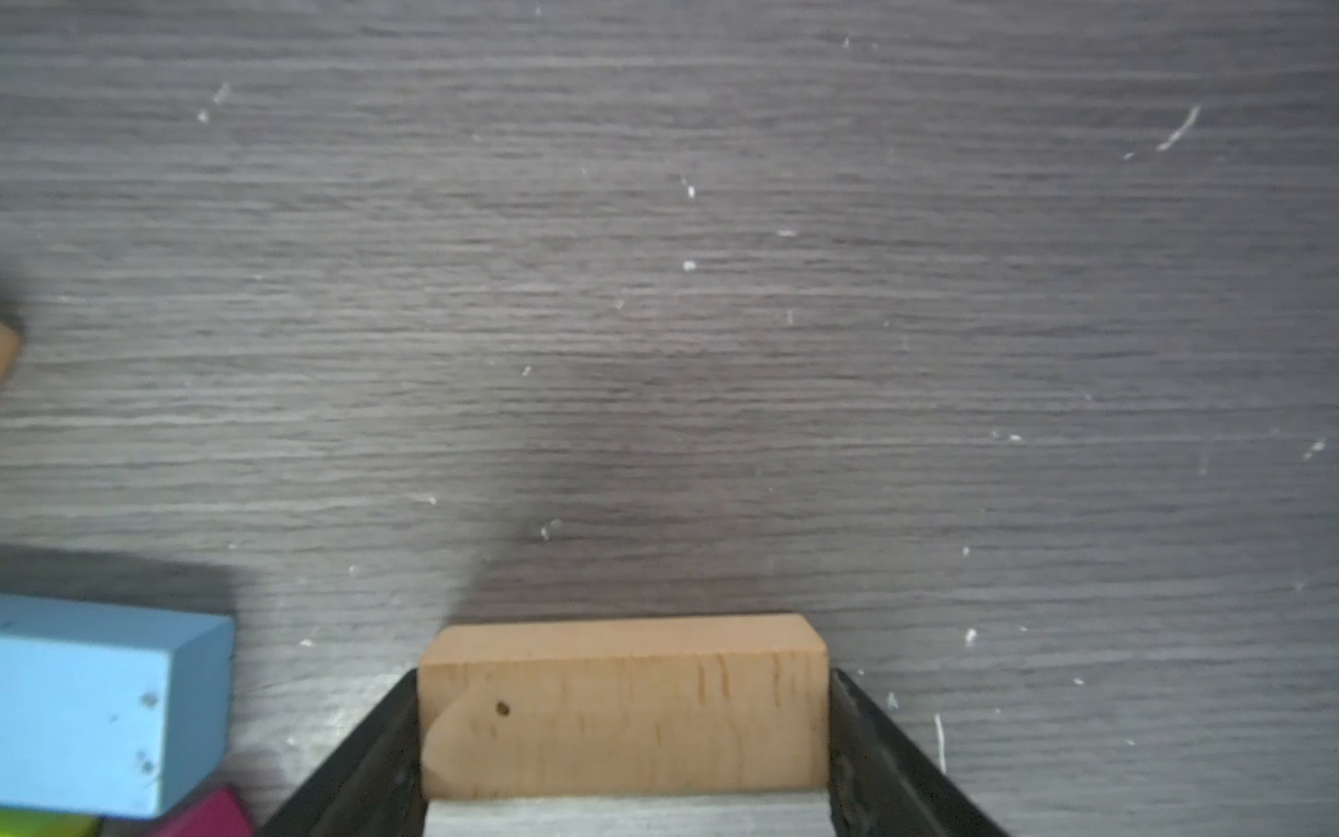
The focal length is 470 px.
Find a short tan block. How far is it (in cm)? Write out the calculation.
Position in the image: (630, 704)
Edges: (421, 714), (827, 701)
Apparent size = √((827 - 421)² + (714 - 701)²) = 406 px
True size ≈ 7.0 cm
Depth = focal length · true size / apparent size = 470 · 7.0 / 406 = 8.1 cm
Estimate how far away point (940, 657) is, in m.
0.100
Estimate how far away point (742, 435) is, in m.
0.098
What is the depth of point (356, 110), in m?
0.095
